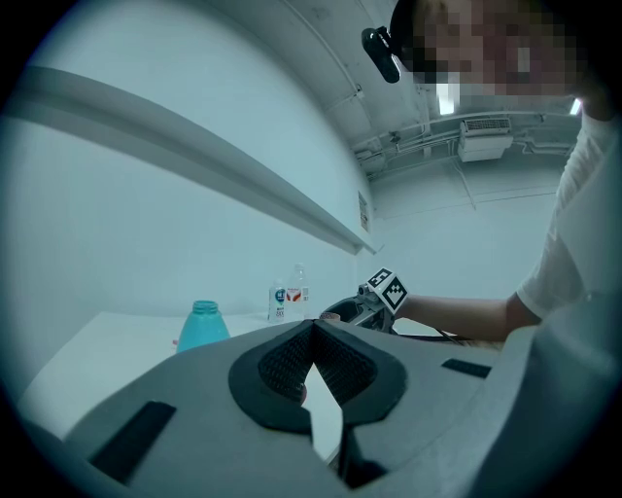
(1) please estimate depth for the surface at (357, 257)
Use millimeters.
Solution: The camera is 1961 mm from the surface at (357, 257).
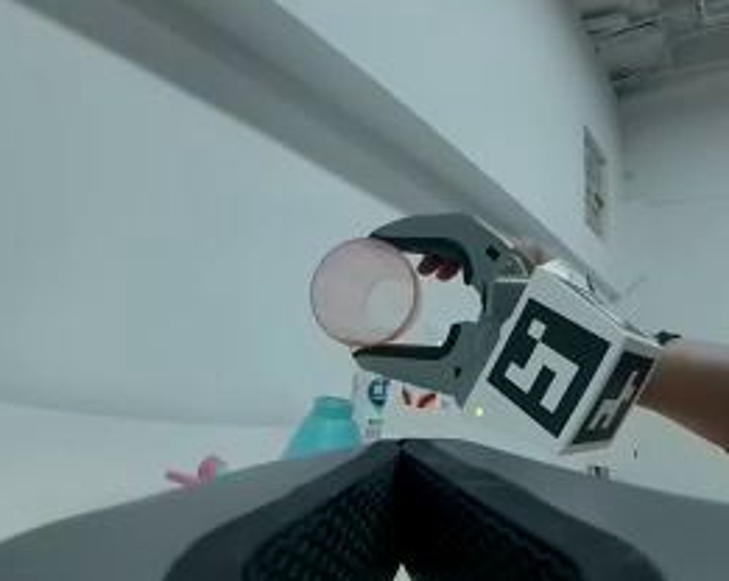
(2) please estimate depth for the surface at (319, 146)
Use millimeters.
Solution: The camera is 920 mm from the surface at (319, 146).
